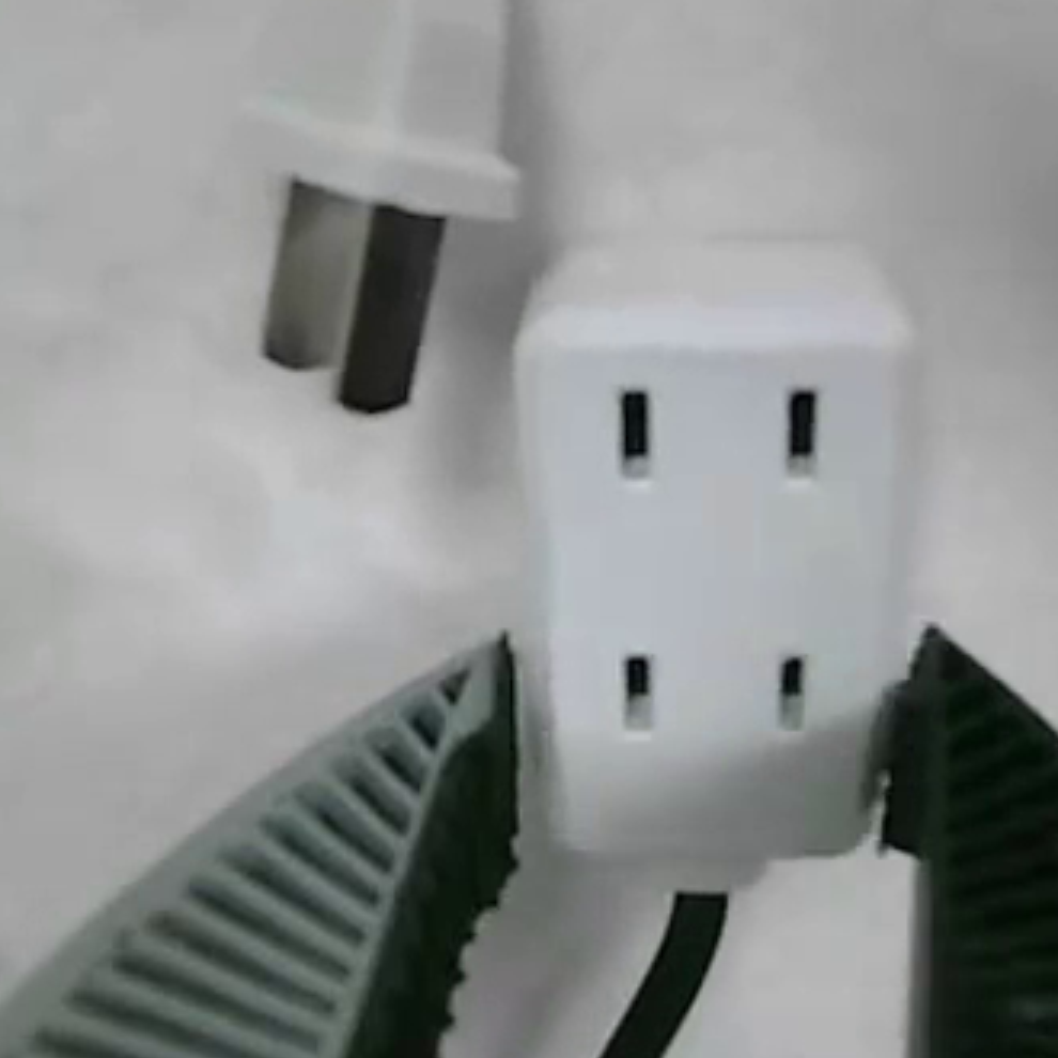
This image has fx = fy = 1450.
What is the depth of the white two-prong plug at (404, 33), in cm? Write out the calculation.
Real size ≈ 1.6 cm
Endpoints: (280, 32), (505, 34)
Apparent size = √((505 − 280)² + (34 − 32)²) = 225 px
Depth = focal length × real size / apparent size = 1450 × 1.6 / 225 = 10.3 cm
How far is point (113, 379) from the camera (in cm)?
11.5
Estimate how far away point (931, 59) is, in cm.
10.4
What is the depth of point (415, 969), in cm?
9.6
